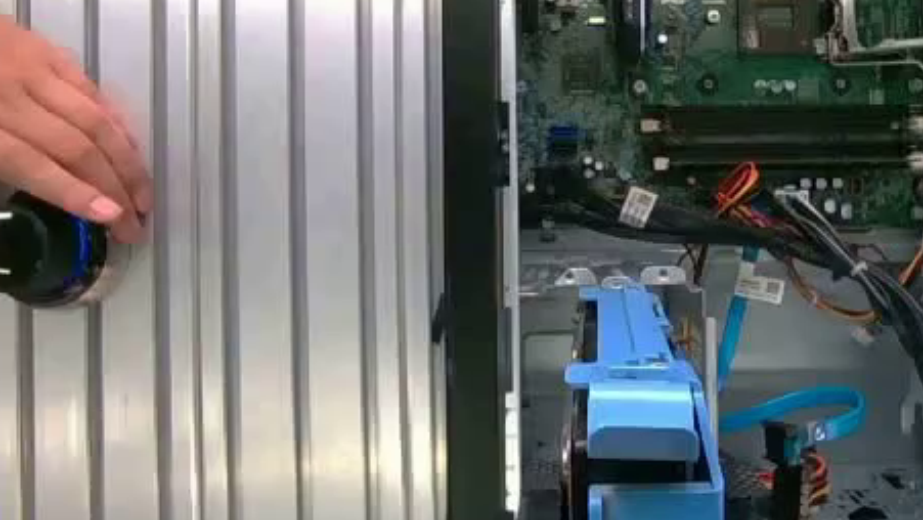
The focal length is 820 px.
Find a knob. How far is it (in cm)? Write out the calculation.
Position in the image: (25, 258)
Edges: (17, 300), (56, 208)
Size in the image = √((56 - 17)² + (300 - 208)²) = 100 px
Real size ≈ 5.3 cm
Depth = focal length · real size / size in the image = 820 · 5.3 / 100 = 43.5 cm
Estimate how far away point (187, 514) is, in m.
0.466
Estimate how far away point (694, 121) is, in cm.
45.0
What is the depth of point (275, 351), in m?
0.469
